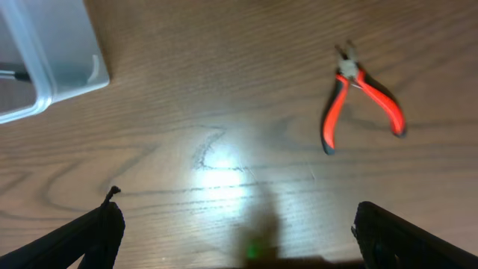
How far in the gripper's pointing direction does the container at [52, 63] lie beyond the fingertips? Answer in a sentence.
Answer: I'd say 12.2 centimeters.
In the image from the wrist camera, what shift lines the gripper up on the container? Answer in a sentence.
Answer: You'd go 14.6 centimeters to the left and 4.3 centimeters up.
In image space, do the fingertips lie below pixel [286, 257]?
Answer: No.
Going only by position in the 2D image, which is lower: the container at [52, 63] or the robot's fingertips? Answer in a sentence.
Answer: In the 2D image, the robot's fingertips appear lower than the container at [52, 63].
